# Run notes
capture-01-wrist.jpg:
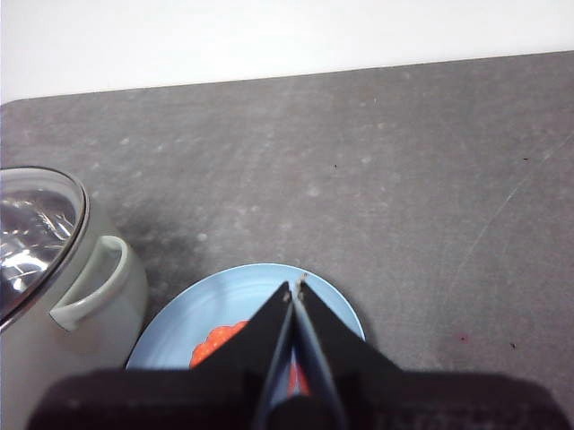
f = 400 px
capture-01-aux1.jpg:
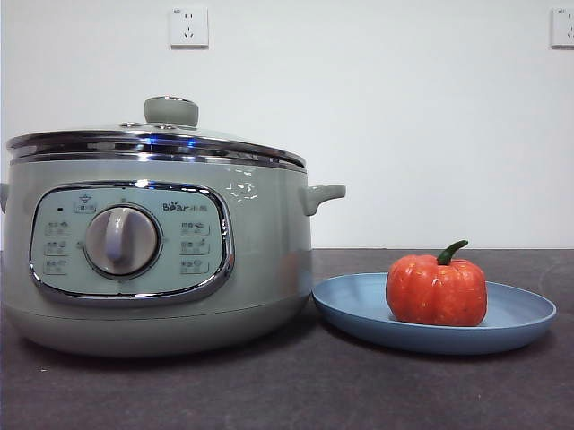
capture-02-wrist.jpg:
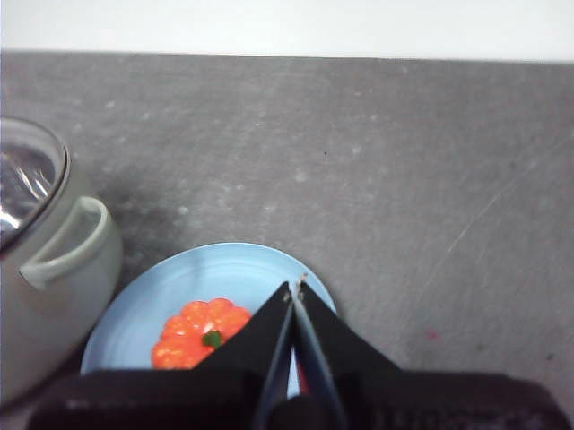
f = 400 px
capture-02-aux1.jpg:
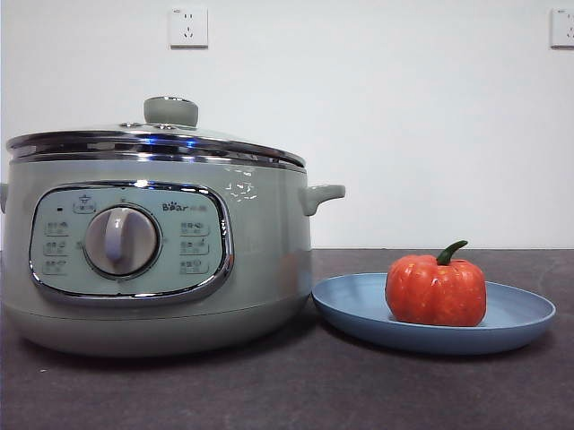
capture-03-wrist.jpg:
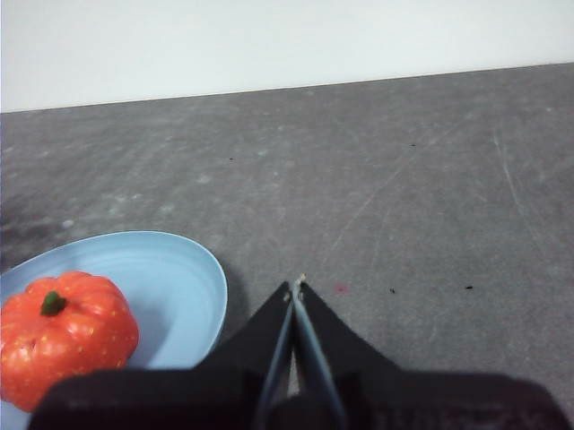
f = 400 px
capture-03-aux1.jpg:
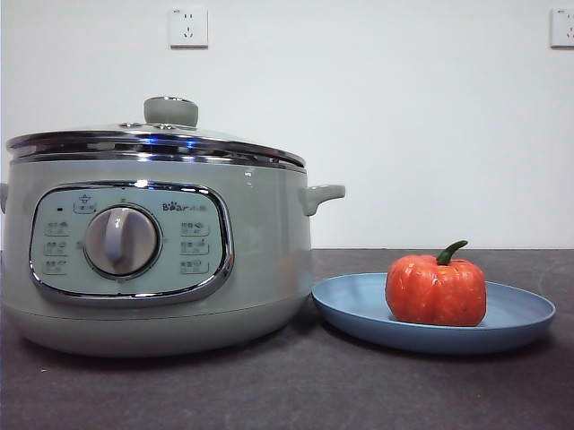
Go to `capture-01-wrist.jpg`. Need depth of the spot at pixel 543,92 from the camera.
56.6 centimetres from the camera.

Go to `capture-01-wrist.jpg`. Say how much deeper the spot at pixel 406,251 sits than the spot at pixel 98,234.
It's 8.7 centimetres farther away.

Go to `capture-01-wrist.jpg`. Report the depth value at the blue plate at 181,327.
Roughly 37.5 centimetres.

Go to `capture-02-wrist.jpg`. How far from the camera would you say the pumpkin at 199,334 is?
It's about 28.7 centimetres away.

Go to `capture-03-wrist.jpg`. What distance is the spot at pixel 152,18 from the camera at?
About 68.8 centimetres from the camera.

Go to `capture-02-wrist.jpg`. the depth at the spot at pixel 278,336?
It's 9.2 centimetres away.

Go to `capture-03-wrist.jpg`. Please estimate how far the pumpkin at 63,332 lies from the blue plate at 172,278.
The distance is about 10.9 centimetres.

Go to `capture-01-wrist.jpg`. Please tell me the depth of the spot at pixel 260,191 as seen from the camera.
About 51.6 centimetres.

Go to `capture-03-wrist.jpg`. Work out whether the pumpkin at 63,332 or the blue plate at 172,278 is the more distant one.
The blue plate sits farther back.

